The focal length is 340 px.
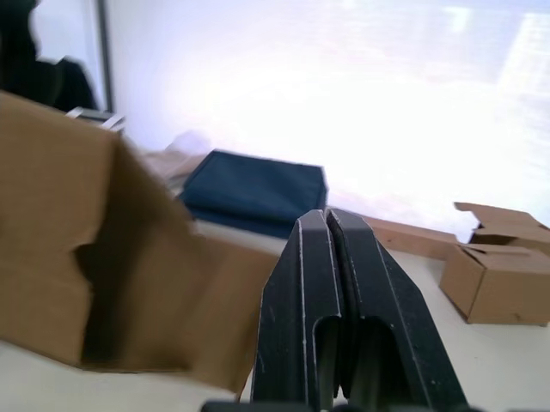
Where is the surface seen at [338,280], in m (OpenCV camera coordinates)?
(0.013, 0.015, 0.067)

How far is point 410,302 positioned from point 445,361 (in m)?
0.01

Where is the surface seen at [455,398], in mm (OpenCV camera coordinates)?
(29, 32, 54)

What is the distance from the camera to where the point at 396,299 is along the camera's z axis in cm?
6.3

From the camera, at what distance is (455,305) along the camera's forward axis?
1.428 ft

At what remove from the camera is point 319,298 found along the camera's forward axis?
0.204ft

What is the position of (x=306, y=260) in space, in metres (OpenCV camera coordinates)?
(0.007, 0.012, 0.069)

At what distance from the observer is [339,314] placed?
2.38 inches

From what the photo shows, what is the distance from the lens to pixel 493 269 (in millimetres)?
402

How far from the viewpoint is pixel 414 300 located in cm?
6.3

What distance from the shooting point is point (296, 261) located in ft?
0.23

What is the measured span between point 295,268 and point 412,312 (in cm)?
2.3

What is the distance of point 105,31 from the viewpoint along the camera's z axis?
2.616 ft

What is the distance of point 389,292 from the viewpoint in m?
0.06
